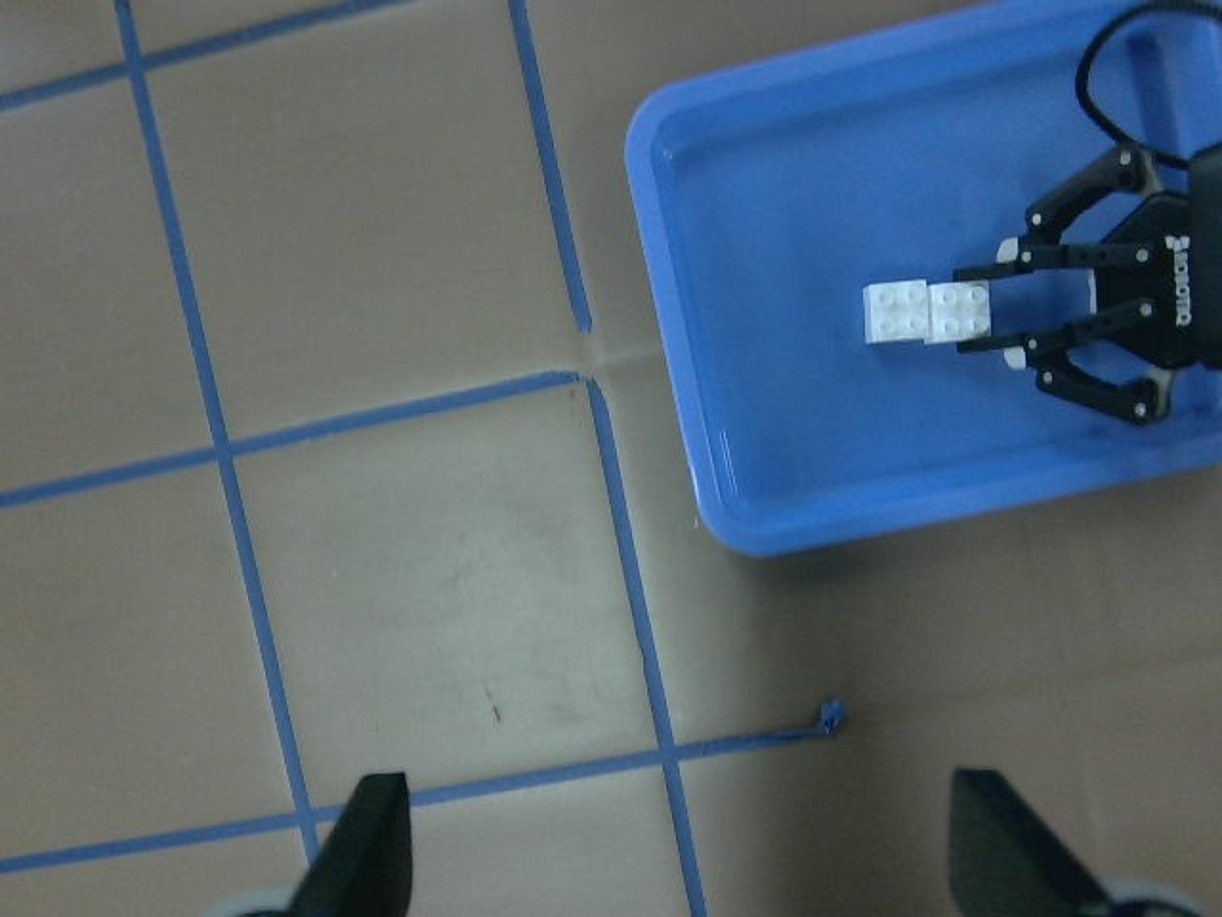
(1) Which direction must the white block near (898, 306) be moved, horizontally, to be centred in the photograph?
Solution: left
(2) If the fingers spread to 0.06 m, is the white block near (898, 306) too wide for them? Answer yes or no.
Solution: no
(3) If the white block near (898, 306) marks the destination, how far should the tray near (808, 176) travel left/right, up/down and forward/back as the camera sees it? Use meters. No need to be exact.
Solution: 0.05 m to the right / 0.08 m down / 0.02 m back
